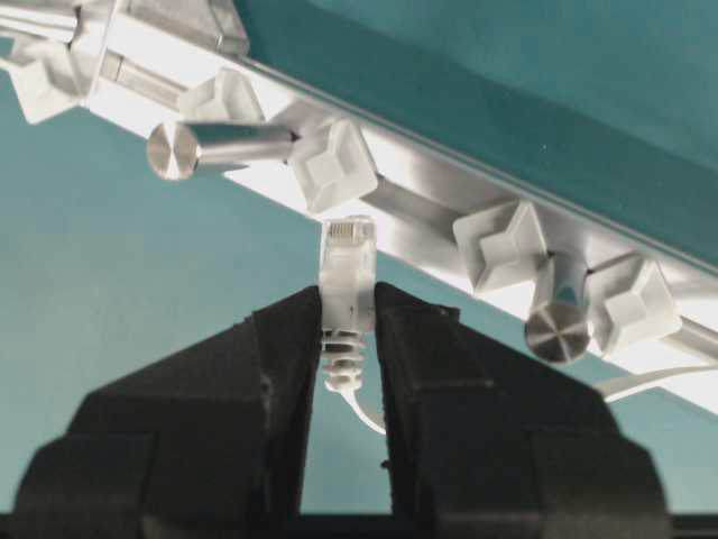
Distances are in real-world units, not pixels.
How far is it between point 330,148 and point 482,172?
0.127 feet

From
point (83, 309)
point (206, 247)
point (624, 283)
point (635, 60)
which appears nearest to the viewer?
point (624, 283)

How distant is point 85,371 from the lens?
10.57 inches

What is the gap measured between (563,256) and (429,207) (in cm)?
3.6

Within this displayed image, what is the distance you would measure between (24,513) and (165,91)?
0.158 meters

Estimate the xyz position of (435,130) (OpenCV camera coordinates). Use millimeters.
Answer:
(24, -43, 212)

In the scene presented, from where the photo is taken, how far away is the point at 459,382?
9.1cm

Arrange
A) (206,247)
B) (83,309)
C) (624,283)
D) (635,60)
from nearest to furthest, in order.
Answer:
(624,283) < (635,60) < (206,247) < (83,309)

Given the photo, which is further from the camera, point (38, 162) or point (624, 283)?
point (38, 162)

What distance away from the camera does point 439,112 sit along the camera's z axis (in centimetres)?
21.1

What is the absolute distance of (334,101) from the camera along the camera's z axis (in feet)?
0.672

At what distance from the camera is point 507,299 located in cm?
18.4

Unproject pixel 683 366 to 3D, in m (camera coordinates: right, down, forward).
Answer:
(0.078, 0.021, 0.174)

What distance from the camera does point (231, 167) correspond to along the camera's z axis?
6.54 inches

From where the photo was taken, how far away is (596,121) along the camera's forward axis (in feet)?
0.652

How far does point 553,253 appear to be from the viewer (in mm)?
177

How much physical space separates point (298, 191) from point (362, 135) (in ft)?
0.073

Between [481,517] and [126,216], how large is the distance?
20.9cm

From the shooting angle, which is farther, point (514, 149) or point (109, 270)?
point (109, 270)

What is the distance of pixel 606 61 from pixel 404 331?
12.1 cm

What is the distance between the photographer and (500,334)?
0.715ft

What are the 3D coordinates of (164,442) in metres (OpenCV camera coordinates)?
(-0.020, 0.017, 0.076)

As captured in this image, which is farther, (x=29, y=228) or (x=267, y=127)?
(x=29, y=228)
